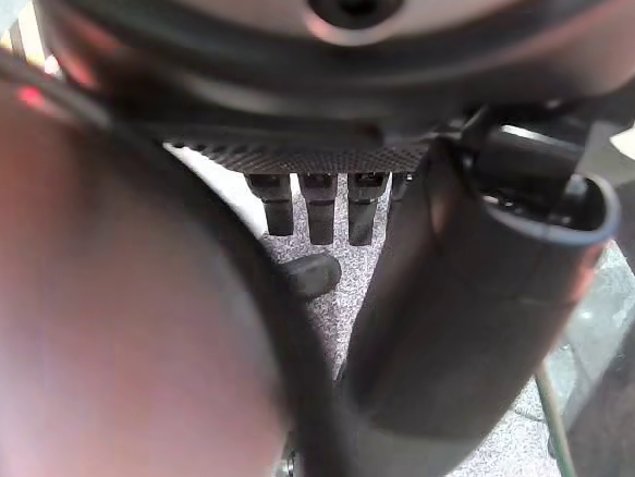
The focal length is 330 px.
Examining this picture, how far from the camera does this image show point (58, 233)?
0.084 m

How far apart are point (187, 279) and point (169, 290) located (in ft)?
0.041

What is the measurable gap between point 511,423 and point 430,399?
629mm

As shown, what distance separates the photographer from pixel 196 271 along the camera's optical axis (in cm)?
6.7

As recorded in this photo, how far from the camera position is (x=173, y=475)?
0.247 feet

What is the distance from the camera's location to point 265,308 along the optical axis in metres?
0.059

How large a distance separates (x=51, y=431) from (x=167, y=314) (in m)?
0.035

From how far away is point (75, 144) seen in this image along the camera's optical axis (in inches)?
3.12

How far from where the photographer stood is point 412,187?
0.067 m

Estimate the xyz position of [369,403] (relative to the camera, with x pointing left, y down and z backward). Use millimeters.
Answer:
(-12, 39, -75)

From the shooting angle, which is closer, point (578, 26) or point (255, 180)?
point (578, 26)

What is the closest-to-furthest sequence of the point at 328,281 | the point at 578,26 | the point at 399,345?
the point at 578,26, the point at 399,345, the point at 328,281

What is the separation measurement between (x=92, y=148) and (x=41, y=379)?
54 mm

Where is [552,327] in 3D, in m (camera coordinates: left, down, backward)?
(-0.044, 0.016, -0.057)

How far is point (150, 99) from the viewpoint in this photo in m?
0.062

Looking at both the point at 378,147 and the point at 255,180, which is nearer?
the point at 378,147

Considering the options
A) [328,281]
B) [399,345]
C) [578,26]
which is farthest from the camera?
[328,281]

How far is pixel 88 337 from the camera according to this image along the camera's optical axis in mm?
83

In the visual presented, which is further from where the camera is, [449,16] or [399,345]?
[399,345]

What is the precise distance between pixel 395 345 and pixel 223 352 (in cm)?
3.5

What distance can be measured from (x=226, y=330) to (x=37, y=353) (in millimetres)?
53

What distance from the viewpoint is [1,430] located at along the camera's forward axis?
0.242 feet

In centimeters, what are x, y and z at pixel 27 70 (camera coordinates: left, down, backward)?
(6.4, -3.7, -7.8)
